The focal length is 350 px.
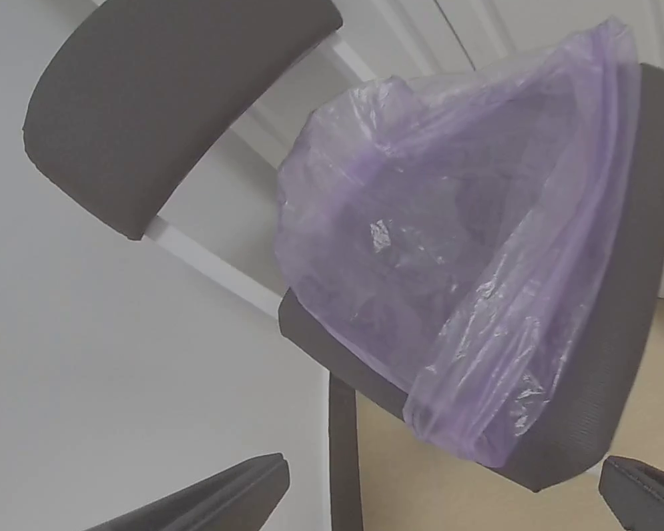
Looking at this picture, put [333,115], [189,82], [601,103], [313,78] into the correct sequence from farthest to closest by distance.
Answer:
[313,78], [189,82], [333,115], [601,103]

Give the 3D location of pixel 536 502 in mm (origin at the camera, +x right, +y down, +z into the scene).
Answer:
(307, 393, 418)

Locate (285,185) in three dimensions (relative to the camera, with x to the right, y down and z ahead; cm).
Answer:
(-4.2, -7.0, 31.2)

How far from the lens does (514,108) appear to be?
11.19 inches

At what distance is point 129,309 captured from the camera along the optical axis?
56.5 cm

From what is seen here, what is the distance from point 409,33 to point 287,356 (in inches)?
25.81

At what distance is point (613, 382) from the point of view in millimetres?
127

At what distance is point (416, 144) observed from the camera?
331 mm

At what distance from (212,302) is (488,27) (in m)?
0.68

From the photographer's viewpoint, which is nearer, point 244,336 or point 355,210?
point 355,210

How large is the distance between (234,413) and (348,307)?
481mm

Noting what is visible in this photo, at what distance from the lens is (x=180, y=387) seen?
1.843 ft

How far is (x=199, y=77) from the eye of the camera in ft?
1.18

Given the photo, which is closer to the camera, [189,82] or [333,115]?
[333,115]

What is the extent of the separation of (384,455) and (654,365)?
0.58 meters

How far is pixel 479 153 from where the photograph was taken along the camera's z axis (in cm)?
28.1

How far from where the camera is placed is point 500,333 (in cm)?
13.7

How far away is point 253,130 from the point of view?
620mm

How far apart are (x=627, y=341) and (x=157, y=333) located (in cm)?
63.9

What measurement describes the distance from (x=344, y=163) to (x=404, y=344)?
18.1cm

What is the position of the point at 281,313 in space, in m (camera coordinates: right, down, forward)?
(-0.061, 0.056, 0.422)

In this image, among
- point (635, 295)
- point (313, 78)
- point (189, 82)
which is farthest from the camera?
point (313, 78)
